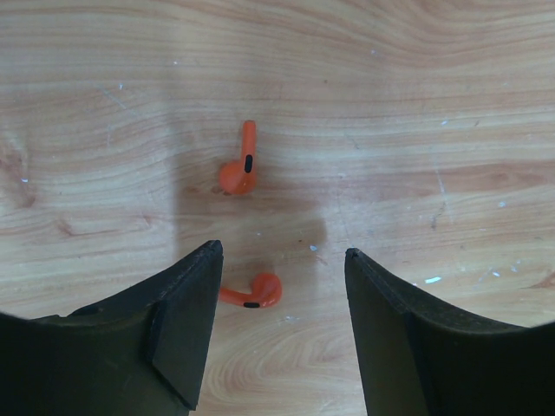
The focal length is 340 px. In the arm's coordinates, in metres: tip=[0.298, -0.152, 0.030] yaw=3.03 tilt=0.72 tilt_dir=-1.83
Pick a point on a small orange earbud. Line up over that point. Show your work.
Small orange earbud: pixel (238, 175)
Going straight down, the gripper lands at: (277, 242)
Error right in the image ≈ -0.019 m
Error up in the image ≈ 0.033 m
Image right, in the arm's axes = (cos(yaw), sin(yaw)) = (cos(3.03), sin(3.03)) = (-0.994, 0.111)
Image up, in the arm's axes = (-sin(yaw), cos(yaw)) = (-0.111, -0.994)
Move = error right × image right + error up × image up = -0.019 × (-0.994, 0.111) + 0.033 × (-0.111, -0.994) = (0.015, -0.035) m
New position = tip + move = (0.298, -0.152) + (0.015, -0.035) = (0.313, -0.187) m
Length of the move = √(0.015² + (-0.035)²) = 0.038 m
Lined up to begin with (within 0.02 m)? 0.038 ≥ 0.02, so no
